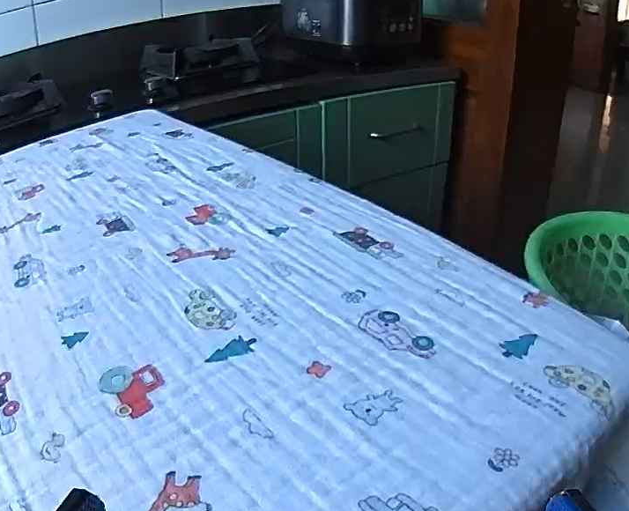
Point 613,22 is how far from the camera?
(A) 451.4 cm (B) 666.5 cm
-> A
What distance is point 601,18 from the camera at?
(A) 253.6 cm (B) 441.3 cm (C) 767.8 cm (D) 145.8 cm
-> B
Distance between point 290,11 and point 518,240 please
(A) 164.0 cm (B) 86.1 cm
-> B
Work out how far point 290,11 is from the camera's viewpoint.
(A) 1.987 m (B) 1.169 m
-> B
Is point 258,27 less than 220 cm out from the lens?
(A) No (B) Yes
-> B
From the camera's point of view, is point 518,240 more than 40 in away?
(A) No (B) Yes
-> B
